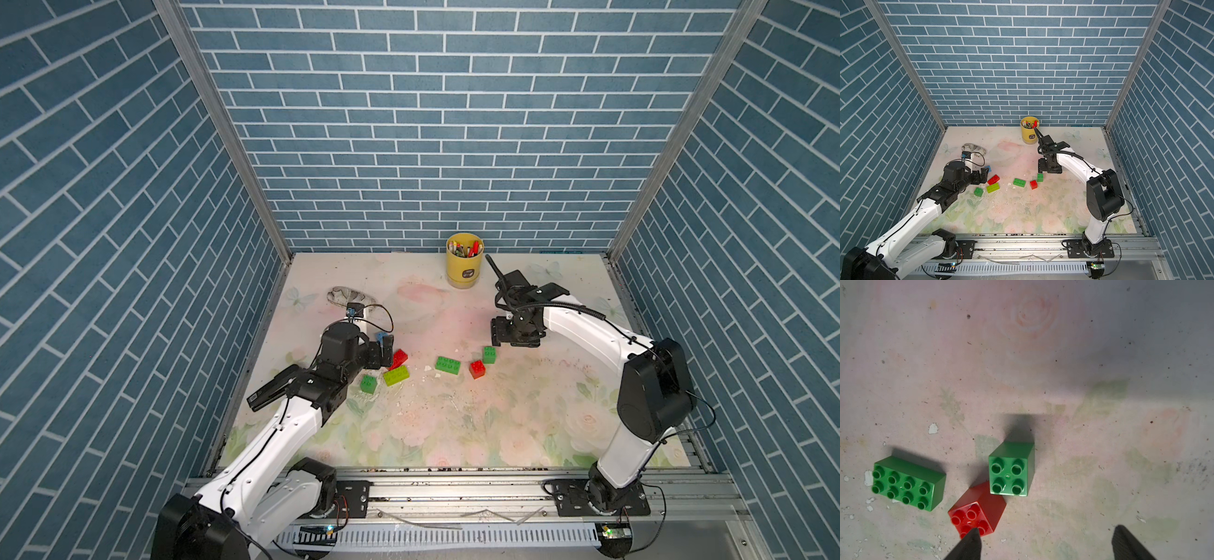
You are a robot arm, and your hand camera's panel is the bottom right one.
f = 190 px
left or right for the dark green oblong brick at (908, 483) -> Left.
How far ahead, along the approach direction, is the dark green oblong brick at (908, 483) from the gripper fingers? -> About 3.2 in.
